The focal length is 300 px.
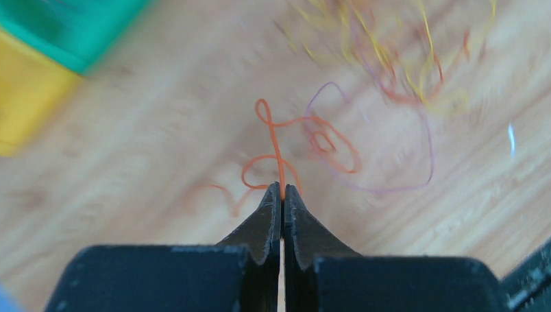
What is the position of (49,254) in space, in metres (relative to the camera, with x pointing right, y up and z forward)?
(-0.273, -0.118, 0.363)

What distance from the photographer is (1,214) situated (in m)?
0.37

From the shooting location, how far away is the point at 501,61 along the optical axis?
0.31 meters

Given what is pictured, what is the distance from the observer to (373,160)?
32.9 cm

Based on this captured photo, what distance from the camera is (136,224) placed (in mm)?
354

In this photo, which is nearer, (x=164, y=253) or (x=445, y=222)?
(x=164, y=253)

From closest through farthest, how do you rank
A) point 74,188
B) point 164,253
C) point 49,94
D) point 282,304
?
1. point 164,253
2. point 282,304
3. point 49,94
4. point 74,188

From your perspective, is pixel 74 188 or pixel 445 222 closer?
pixel 445 222

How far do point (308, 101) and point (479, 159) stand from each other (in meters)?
0.20

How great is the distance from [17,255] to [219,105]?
0.31 metres

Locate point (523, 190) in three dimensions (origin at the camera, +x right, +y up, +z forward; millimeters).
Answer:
(277, -38, 317)

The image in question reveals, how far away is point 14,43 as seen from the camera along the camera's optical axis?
10.93 inches

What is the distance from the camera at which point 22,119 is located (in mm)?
312

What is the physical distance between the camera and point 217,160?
34.3cm

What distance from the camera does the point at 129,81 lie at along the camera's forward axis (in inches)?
13.66

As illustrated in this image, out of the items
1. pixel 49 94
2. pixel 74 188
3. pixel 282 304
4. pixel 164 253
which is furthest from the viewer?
pixel 74 188

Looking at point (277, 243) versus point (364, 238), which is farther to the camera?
point (364, 238)

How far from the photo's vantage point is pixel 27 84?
0.35 m

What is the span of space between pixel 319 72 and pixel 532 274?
331 millimetres

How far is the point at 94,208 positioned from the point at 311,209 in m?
0.26

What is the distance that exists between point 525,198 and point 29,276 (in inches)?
23.16

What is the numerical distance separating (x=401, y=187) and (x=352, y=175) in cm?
5.6

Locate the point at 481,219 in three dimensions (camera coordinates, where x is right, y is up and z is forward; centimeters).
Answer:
(23.2, -7.1, 32.2)
